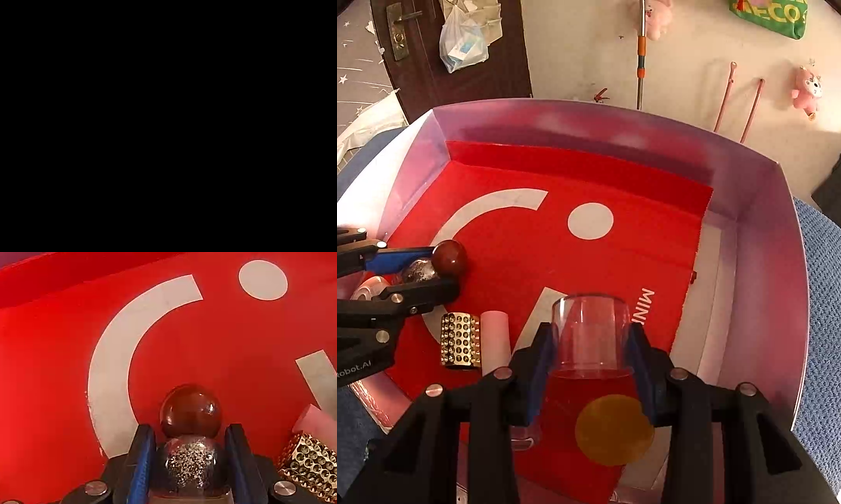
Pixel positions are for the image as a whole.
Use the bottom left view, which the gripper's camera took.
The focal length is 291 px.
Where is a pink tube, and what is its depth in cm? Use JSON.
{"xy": [336, 435], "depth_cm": 11.5}
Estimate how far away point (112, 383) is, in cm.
13.8
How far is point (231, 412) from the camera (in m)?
0.136
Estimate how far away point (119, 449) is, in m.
0.124
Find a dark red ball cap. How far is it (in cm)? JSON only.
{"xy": [191, 412], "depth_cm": 11.4}
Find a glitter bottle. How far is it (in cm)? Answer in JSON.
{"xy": [191, 463], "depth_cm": 9.9}
